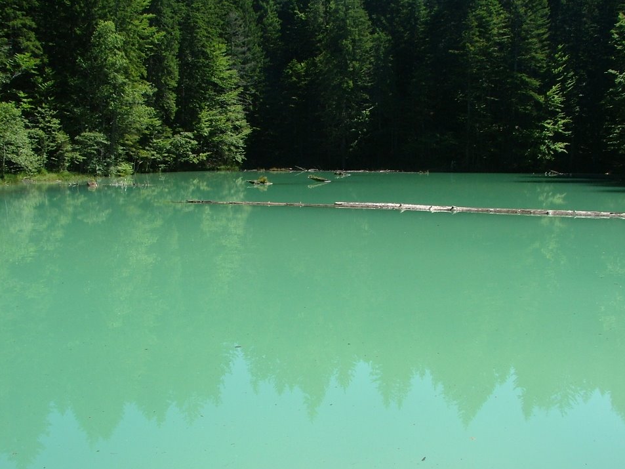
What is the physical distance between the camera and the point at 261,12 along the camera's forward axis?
45598 mm

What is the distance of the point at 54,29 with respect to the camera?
2782 cm

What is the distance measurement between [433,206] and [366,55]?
24356 millimetres

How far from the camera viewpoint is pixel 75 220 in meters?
14.1

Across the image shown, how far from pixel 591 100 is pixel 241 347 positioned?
107 feet

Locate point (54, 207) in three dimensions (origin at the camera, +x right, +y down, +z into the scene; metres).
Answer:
(-7.20, -0.75, 16.36)

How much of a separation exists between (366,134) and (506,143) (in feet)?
28.9

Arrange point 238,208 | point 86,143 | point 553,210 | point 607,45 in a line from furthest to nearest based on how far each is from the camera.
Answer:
point 607,45
point 86,143
point 238,208
point 553,210

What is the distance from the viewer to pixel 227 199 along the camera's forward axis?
18.7 meters

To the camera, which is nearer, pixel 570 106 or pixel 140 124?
pixel 140 124

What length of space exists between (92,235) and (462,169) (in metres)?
27.3

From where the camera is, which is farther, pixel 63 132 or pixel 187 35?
pixel 187 35

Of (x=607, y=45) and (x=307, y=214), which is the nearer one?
(x=307, y=214)

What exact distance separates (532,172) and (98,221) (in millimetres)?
26128

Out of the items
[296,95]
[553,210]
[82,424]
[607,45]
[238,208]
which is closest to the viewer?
[82,424]

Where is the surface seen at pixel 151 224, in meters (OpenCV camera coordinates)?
(-3.67, -0.24, 13.34)

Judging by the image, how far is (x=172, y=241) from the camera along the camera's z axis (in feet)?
36.8

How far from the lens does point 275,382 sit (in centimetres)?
466

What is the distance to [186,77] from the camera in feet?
118

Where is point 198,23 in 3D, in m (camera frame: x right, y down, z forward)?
(-6.85, -12.63, 35.25)

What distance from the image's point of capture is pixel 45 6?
90.4 ft

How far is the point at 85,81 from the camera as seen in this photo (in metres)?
26.7

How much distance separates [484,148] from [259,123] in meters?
15.7
